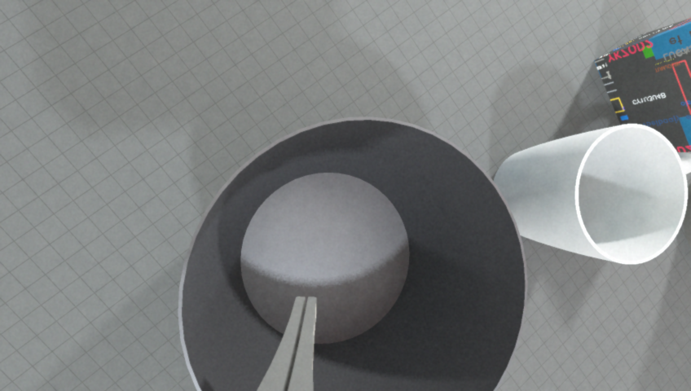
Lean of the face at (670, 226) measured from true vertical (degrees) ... 0
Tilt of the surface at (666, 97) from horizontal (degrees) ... 90
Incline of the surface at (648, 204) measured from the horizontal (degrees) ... 88
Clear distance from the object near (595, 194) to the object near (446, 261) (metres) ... 0.047
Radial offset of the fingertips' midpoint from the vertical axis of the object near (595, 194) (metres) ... 0.180
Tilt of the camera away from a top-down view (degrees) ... 13
